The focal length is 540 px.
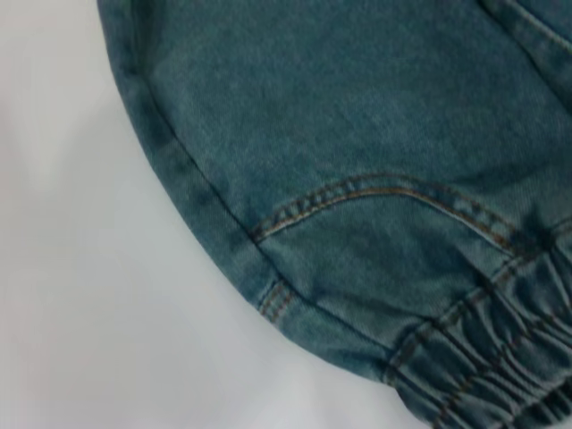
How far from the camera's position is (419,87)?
10.37 inches

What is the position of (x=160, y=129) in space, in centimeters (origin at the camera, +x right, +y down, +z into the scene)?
(-7.3, -4.8, 30.1)

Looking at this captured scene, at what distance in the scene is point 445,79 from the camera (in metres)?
0.263

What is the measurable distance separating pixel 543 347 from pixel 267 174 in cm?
14.7

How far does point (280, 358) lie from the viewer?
0.266 meters

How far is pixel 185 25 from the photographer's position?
0.997 feet

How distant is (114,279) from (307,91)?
0.471 feet

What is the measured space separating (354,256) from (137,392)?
132mm

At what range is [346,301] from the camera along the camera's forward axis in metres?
0.253

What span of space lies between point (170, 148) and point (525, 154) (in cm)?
18.0

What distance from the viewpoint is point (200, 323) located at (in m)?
0.276

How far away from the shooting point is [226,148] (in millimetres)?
282

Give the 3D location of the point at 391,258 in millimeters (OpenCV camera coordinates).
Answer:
(46, 20, 252)

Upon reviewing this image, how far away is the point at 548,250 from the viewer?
0.235 metres

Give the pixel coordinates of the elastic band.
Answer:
(483, 357)
